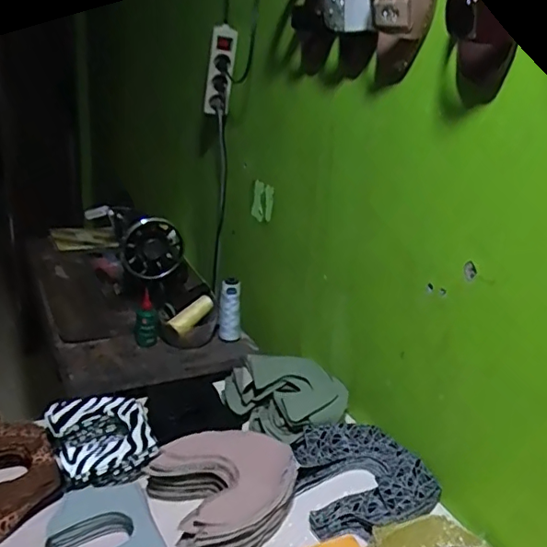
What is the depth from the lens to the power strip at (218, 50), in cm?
115.8
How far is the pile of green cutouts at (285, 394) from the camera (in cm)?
91.5
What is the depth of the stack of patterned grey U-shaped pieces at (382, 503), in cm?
78.5
